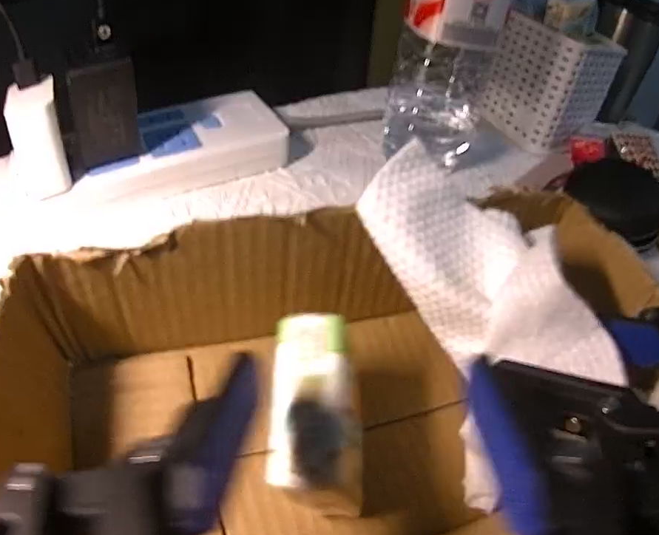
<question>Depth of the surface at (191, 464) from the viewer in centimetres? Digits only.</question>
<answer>7.7</answer>
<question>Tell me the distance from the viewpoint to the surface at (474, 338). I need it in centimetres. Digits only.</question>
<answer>16.8</answer>
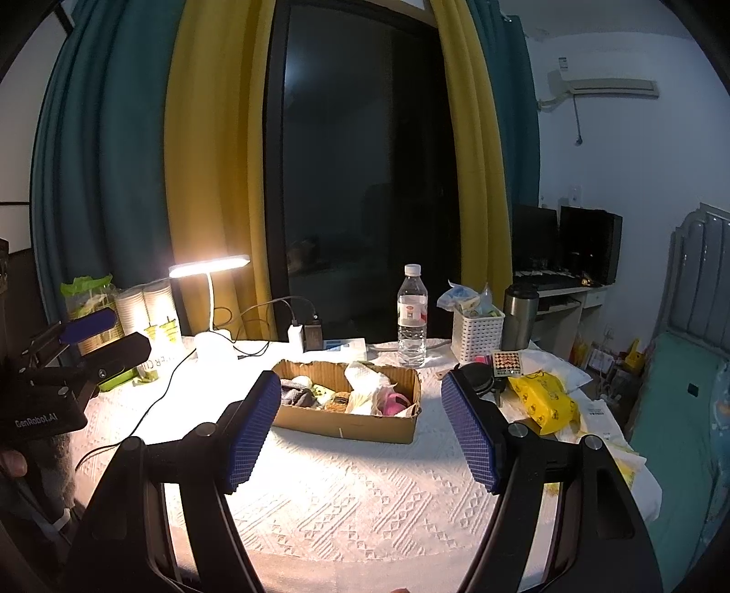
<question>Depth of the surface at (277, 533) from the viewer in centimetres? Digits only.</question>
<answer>24.0</answer>
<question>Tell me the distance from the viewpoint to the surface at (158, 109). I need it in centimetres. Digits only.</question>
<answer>51.1</answer>
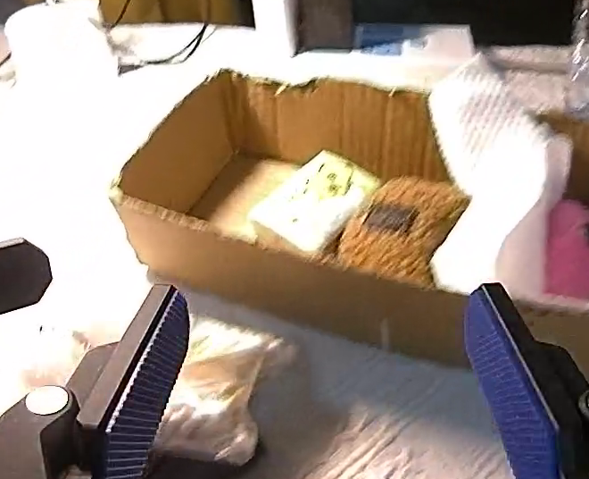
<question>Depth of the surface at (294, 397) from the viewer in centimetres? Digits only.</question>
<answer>25.0</answer>
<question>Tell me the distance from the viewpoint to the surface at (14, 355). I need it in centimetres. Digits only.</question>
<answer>27.3</answer>
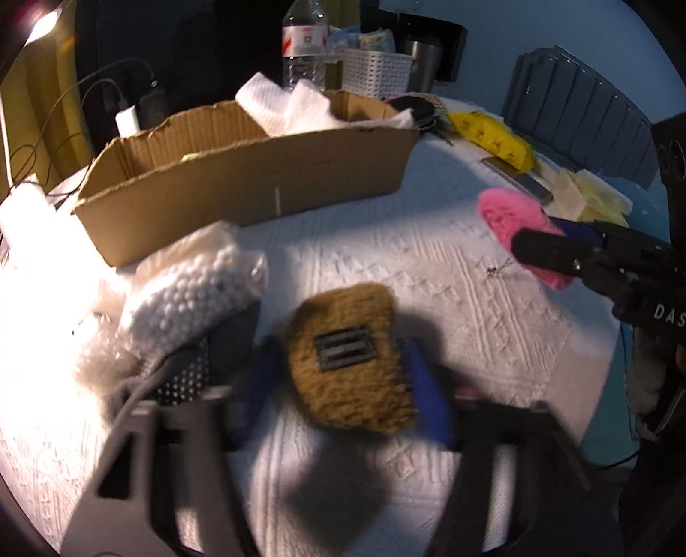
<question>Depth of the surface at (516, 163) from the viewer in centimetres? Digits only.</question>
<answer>28.6</answer>
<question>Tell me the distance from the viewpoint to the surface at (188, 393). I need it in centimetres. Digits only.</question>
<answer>8.5</answer>
